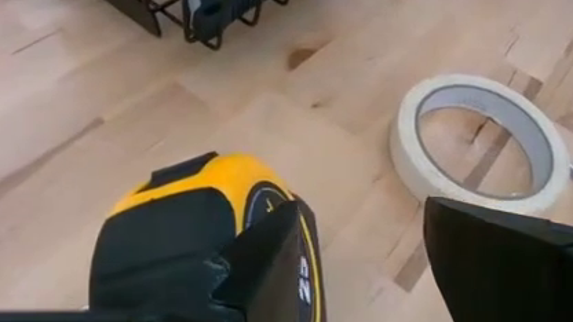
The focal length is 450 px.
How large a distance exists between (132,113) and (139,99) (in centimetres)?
1.1

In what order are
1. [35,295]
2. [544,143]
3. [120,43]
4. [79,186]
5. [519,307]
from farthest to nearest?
[120,43], [544,143], [79,186], [35,295], [519,307]

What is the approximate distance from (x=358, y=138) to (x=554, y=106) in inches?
5.80

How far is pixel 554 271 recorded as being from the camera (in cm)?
5.9

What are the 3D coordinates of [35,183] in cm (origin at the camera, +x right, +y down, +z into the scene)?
(-11.7, 1.0, 21.9)

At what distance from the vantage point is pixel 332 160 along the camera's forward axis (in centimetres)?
24.5

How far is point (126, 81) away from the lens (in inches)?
10.27

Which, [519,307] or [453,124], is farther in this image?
[453,124]

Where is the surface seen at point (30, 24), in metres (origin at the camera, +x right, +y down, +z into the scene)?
(-0.154, -0.083, 0.279)

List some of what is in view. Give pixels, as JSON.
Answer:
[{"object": "tape measure", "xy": [216, 253]}]

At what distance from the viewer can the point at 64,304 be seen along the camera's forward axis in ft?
0.623

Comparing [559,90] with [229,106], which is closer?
[229,106]

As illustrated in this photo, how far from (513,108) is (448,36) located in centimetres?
8.4

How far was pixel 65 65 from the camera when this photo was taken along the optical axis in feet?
0.862

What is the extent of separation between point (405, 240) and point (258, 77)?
0.426 feet

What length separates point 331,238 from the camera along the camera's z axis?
21.8cm

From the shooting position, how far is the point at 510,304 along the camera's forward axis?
0.066 meters

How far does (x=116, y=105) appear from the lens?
0.250 meters
